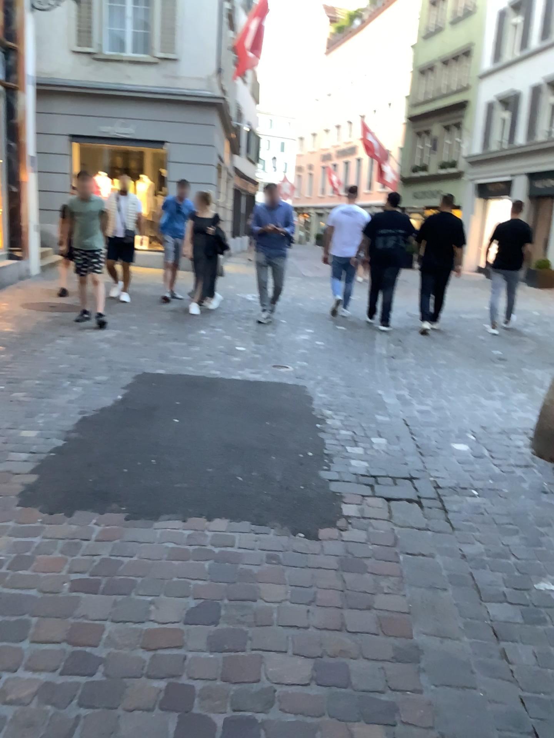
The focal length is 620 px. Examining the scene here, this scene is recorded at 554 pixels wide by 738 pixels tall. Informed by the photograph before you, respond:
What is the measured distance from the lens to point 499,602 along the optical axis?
2158 millimetres

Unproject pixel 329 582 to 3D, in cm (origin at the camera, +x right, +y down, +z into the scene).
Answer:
(19, 78, 218)

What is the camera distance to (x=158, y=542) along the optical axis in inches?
92.4

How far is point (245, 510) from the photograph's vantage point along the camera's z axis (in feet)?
8.76

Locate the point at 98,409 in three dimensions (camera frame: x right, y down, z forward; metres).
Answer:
(-1.10, 0.30, 3.80)

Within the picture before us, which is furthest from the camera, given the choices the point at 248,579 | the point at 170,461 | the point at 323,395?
the point at 323,395

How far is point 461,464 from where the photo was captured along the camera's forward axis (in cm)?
336

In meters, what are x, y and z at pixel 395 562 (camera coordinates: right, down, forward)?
(0.46, 0.77, 2.36)

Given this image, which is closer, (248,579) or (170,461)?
(248,579)

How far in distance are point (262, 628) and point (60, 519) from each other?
3.35 ft

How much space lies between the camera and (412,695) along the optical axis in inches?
67.0

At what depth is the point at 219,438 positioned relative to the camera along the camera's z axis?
137 inches

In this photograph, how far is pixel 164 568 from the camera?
85.8 inches

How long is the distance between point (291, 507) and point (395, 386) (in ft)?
7.66

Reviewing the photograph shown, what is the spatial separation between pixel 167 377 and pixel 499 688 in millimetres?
3293

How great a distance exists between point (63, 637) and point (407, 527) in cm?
144

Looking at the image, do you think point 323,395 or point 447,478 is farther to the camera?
point 323,395

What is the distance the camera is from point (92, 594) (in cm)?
201

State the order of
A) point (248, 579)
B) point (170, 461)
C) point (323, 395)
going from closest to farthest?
point (248, 579), point (170, 461), point (323, 395)

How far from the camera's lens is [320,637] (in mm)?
1888

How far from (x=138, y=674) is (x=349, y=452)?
1.95 meters

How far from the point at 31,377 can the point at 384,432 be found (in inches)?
98.0
